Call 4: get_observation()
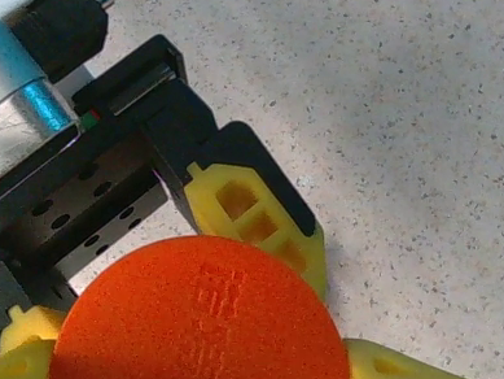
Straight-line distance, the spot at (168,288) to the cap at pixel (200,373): 1.4 centimetres.
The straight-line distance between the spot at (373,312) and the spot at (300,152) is 11.9 centimetres.
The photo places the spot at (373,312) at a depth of 33.7 centimetres.
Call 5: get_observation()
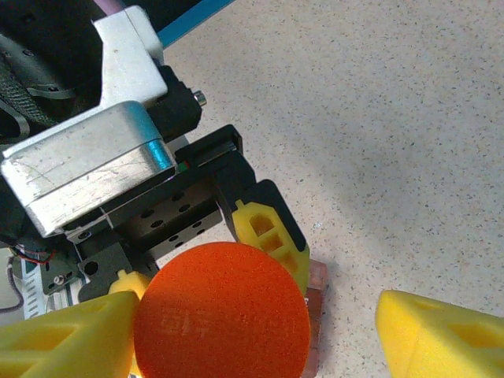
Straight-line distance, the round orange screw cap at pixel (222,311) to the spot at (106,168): 4.9 centimetres.
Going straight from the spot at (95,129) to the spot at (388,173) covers 35.6 centimetres.
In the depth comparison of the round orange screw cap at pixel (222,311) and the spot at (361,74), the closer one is the round orange screw cap at pixel (222,311).
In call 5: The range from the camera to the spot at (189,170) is 14.9 centimetres.
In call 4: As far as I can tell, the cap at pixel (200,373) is 7.8 centimetres from the camera.
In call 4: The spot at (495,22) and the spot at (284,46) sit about 14.4 centimetres from each other.
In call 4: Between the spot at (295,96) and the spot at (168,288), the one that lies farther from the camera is the spot at (295,96).
